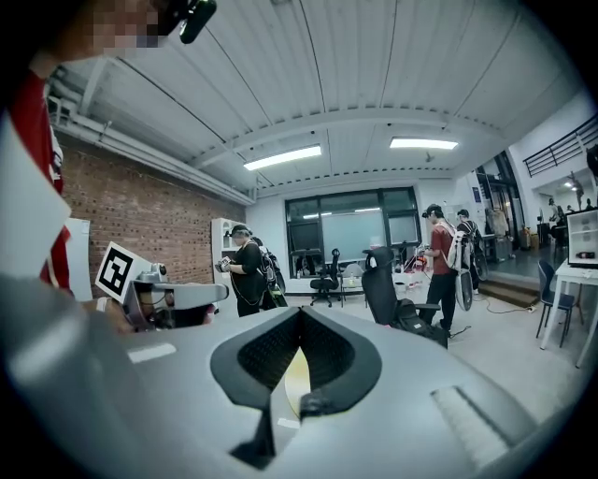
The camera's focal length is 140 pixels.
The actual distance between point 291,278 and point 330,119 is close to 3.3 metres.
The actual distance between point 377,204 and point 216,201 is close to 3.8 metres.
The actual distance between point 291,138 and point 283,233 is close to 2.2 metres.
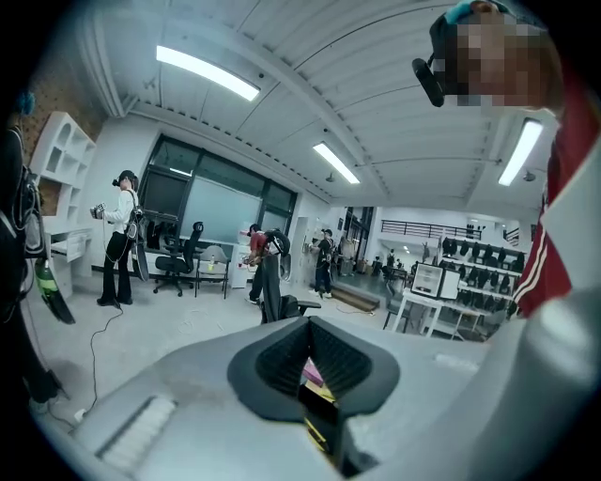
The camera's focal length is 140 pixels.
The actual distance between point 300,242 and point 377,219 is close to 3.0 metres.
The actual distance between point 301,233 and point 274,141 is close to 2.1 metres.
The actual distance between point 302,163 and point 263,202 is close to 1.3 metres.
